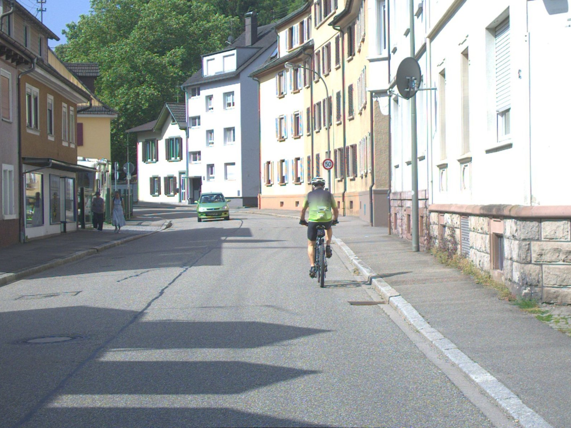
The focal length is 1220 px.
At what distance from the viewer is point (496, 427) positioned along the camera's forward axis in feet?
26.8

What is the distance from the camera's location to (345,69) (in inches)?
2501

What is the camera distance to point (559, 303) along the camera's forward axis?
47.8 ft

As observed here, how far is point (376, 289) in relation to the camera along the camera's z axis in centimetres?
1919

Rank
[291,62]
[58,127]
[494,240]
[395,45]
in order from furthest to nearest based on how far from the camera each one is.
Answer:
[291,62], [58,127], [395,45], [494,240]

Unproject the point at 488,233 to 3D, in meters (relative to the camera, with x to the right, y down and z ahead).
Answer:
(3.08, 0.29, 18.57)

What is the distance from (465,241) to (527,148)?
252 inches

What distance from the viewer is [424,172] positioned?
3037 cm

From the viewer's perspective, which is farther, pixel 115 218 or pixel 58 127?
pixel 115 218

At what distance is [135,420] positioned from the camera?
27.2 ft

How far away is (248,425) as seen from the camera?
814 centimetres

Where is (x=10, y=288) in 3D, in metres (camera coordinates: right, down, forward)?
(-4.92, 1.32, 21.88)

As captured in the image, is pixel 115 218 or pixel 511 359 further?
pixel 115 218

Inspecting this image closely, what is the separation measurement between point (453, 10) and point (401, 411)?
1610 centimetres

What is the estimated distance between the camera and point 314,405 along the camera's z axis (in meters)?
8.79

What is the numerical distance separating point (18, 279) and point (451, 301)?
10.6 meters

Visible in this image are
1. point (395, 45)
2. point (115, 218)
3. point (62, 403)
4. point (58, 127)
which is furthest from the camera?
point (115, 218)

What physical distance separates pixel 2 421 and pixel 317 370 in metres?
3.19

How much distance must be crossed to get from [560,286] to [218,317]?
414cm

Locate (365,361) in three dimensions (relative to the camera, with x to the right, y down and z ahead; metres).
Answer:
(0.73, 1.34, 11.13)

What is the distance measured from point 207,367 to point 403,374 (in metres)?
1.73

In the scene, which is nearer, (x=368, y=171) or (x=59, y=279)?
(x=59, y=279)

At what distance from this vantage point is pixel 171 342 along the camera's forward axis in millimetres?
12426
